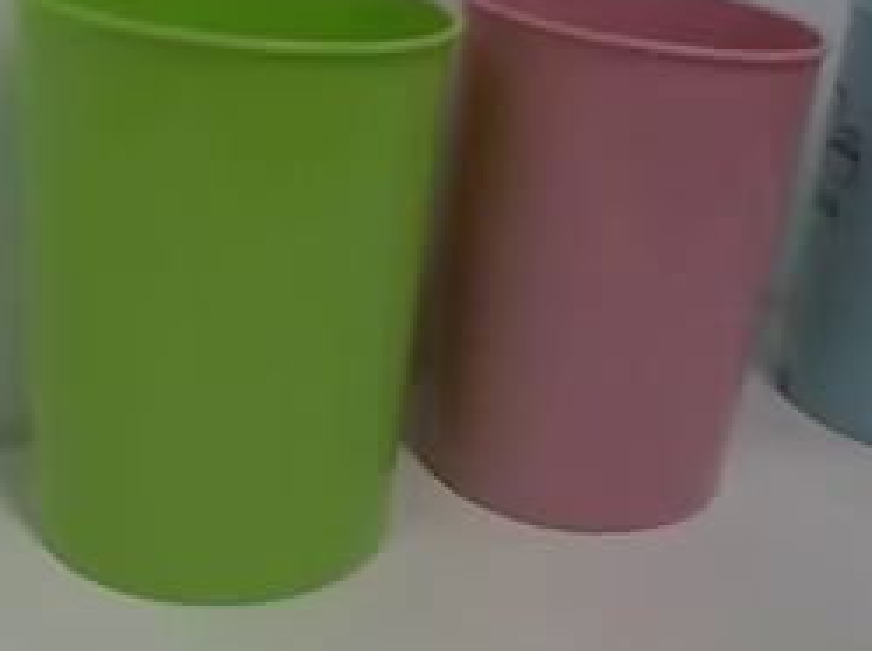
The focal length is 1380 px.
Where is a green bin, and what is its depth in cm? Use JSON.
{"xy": [229, 225], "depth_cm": 45.0}
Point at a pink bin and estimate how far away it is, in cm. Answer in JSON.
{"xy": [614, 211], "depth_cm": 53.7}
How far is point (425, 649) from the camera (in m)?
0.513
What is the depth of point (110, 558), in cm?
51.2
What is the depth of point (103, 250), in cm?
46.0
